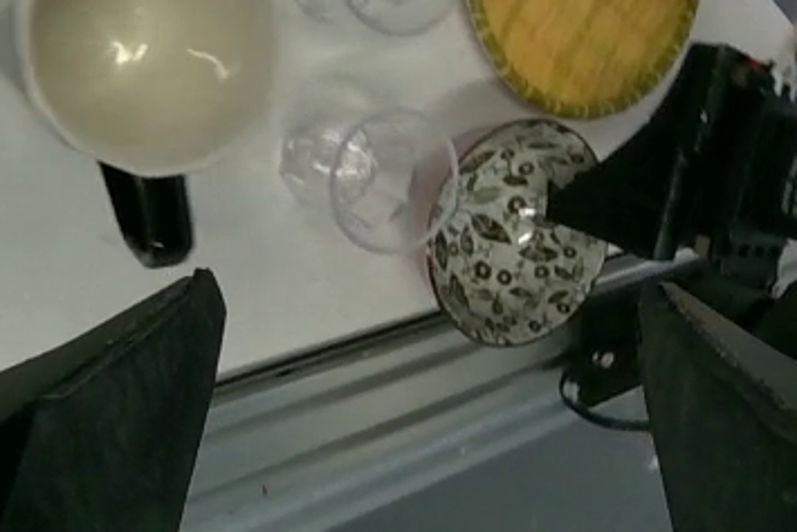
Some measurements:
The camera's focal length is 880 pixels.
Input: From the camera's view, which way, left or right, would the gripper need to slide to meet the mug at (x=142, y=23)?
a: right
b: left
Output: b: left
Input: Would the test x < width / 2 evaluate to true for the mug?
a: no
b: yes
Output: b: yes
